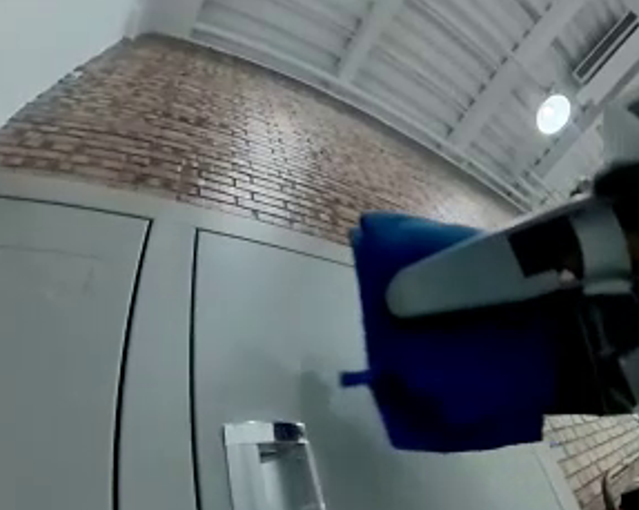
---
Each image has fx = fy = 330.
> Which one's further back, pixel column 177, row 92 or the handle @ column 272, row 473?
pixel column 177, row 92
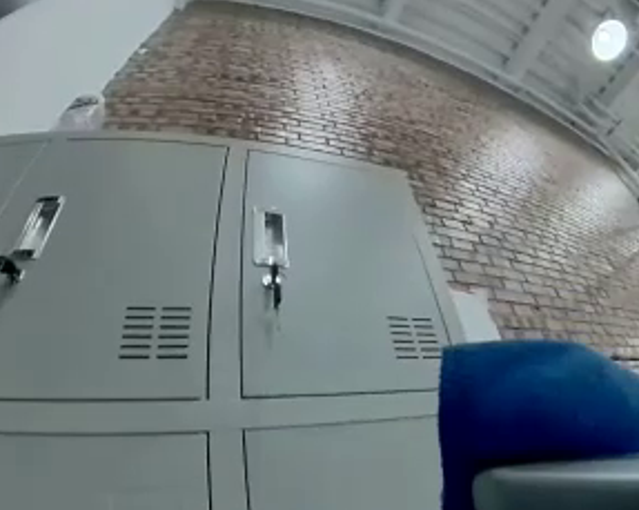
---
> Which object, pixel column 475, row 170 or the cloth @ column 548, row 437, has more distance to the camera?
pixel column 475, row 170
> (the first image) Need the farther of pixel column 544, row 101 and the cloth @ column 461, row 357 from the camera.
pixel column 544, row 101
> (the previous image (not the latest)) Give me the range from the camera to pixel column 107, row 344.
15 centimetres
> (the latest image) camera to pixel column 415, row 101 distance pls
240 centimetres
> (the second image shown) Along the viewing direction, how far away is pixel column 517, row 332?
107 centimetres
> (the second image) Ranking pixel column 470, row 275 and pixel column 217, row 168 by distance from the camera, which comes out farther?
pixel column 470, row 275
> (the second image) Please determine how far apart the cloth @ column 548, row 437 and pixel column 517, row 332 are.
120 centimetres
